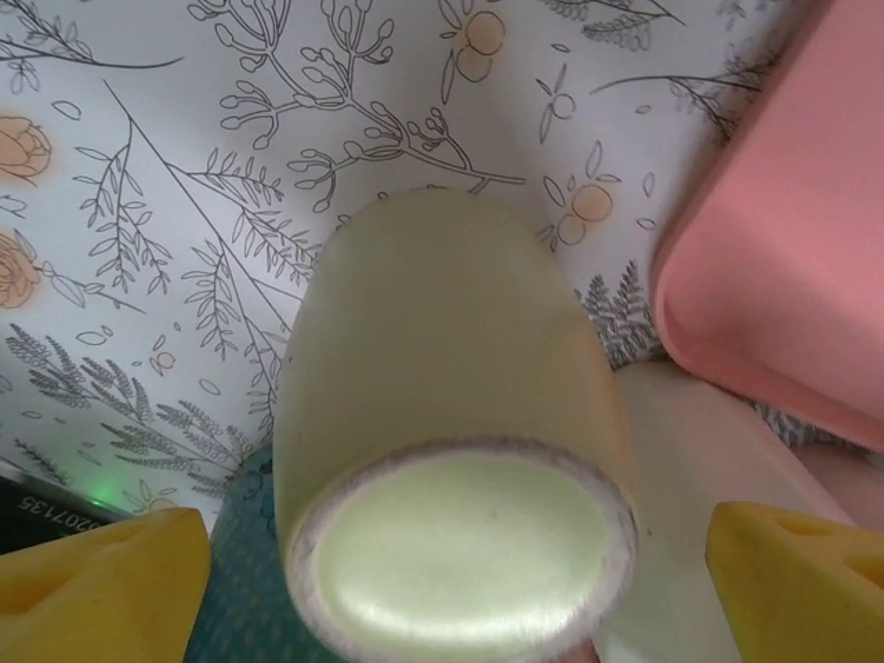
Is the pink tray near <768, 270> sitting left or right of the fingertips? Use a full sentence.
Horizontally, the pink tray near <768, 270> is offset from the gripper to the right.
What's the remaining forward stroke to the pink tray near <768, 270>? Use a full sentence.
In the gripper's forward direction, the gap from the tips to the pink tray near <768, 270> measures 0.098 m.
